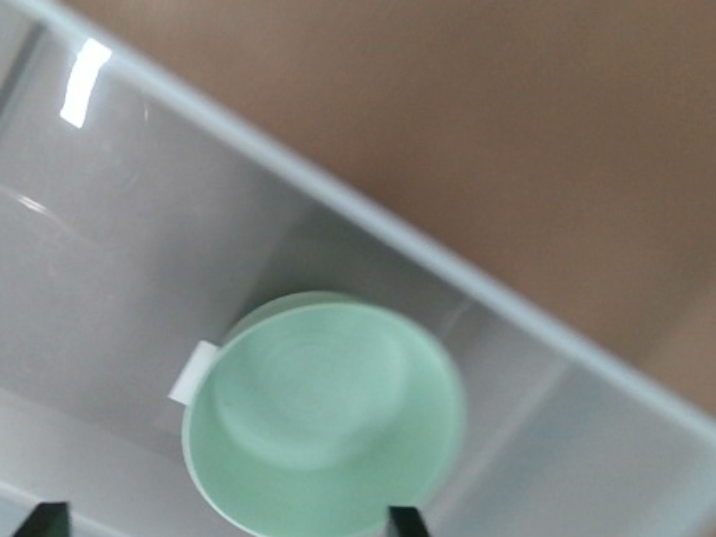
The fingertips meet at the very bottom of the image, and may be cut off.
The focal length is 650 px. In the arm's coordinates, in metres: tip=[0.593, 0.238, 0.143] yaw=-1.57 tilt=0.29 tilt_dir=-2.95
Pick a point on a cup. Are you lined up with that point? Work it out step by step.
Cup: at (326, 417)
Spot straight below the gripper: (228, 301)
Offset right in the picture ≈ 0.046 m
Offset up in the picture ≈ -0.064 m
Picture right, in the arm's axes = (cos(yaw), sin(yaw)) = (cos(-1.57), sin(-1.57)) = (0.001, -1.000)
Picture up, in the arm's axes = (-sin(yaw), cos(yaw)) = (1.000, 0.001)
Move = offset right * picture right + offset up * picture up = 0.046 * (0.001, -1.000) + (-0.064) * (1.000, 0.001) = (-0.064, -0.046) m
Goal = tip + move = (0.593, 0.238) + (-0.064, -0.046) = (0.529, 0.192) m
Distance to move = sqrt((-0.064)^2 + (-0.046)^2) = 0.079 m
Lined up (within 0.02 m)? 0.079 >= 0.02, so no
